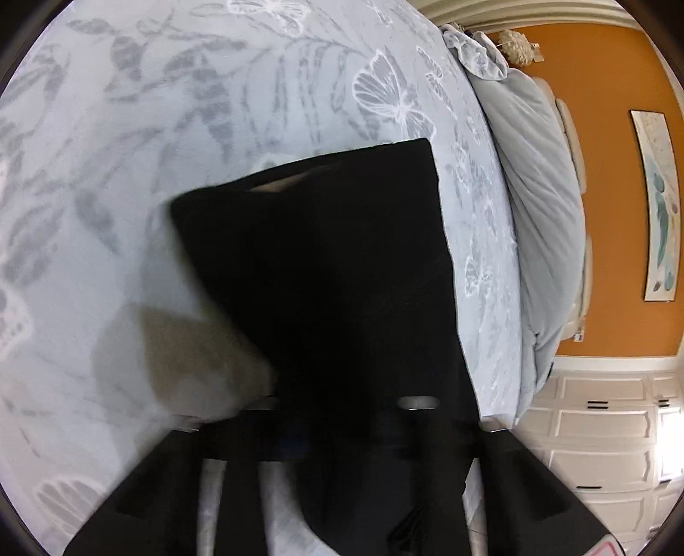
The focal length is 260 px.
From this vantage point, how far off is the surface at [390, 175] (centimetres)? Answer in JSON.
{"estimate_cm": 13.7}
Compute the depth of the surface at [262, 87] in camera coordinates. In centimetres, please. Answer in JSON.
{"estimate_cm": 10.1}
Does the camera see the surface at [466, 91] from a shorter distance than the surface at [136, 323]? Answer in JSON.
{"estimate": false}
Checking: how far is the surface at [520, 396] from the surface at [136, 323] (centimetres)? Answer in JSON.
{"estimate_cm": 143.0}
